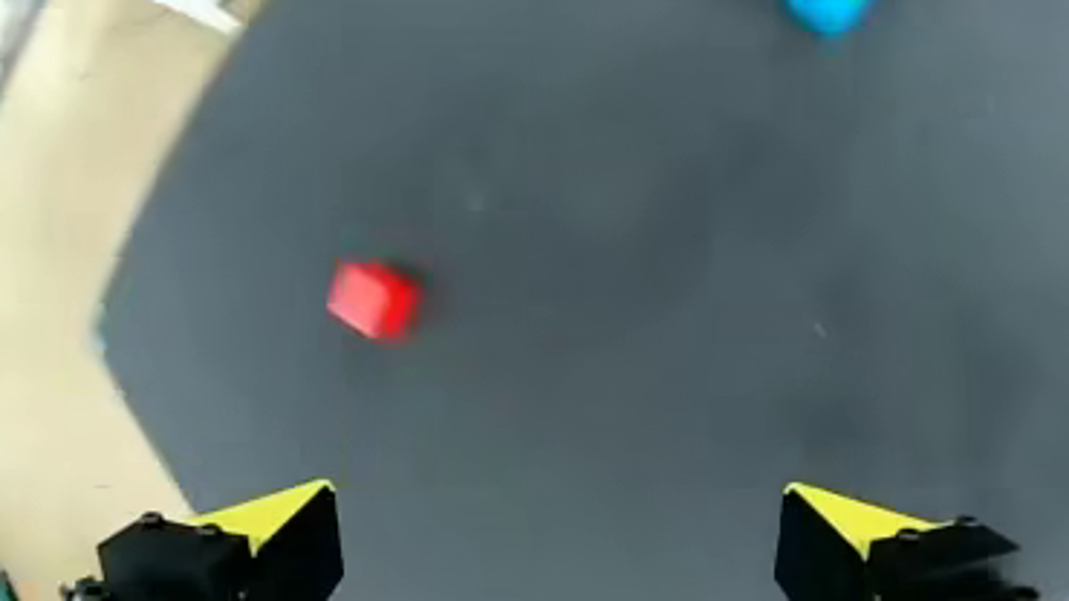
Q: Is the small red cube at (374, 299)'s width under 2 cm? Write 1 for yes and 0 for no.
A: 0
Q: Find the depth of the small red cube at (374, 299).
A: about 31.0 cm
